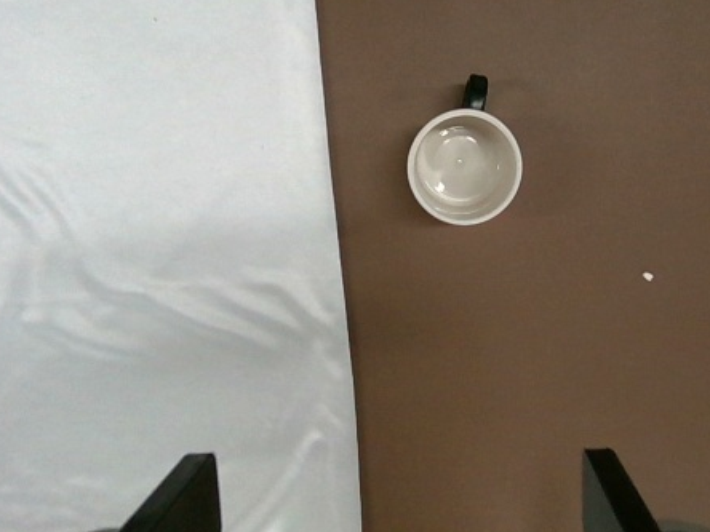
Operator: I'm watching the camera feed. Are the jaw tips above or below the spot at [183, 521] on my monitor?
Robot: The jaw tips appear above the spot at [183, 521] in the image.
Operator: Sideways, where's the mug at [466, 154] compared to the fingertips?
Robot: About 4cm to the right.
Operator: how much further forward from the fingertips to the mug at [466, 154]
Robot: Approximately 44cm.
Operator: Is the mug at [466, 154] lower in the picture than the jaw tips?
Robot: No.
